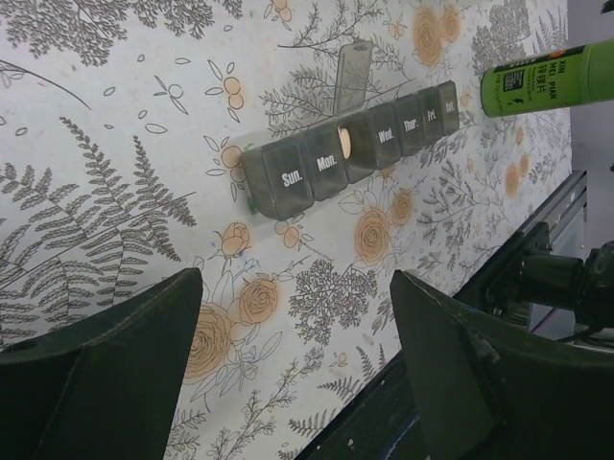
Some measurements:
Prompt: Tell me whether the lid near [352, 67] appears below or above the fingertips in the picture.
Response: Above

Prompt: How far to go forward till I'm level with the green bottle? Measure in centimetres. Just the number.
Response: 22.0

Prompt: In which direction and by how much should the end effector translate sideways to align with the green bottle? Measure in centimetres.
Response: right by 23.2

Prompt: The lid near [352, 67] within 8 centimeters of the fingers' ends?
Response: No

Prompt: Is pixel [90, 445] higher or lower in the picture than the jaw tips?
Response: Lower

